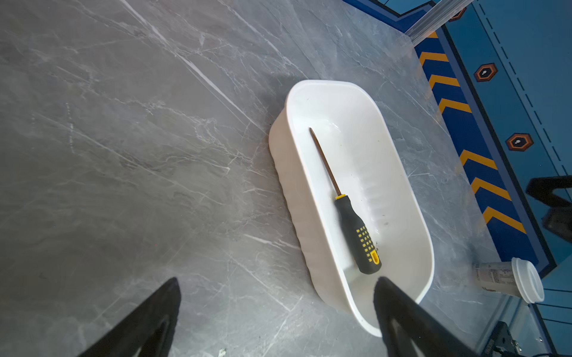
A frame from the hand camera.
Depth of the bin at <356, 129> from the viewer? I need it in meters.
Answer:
Approx. 0.30 meters.
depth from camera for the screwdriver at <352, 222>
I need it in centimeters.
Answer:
Approx. 25 centimeters.
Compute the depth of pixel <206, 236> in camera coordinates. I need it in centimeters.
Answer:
Approx. 19 centimeters.
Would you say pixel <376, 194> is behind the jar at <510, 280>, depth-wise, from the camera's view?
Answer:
No.
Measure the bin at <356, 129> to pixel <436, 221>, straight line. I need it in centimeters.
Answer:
Approx. 28 centimeters.
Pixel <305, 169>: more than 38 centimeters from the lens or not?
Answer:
No.
